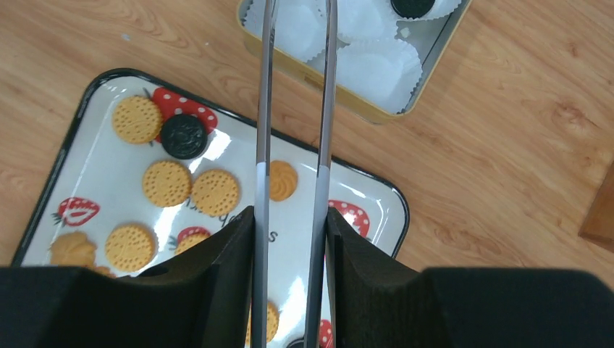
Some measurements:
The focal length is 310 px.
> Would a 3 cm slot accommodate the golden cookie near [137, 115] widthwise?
No
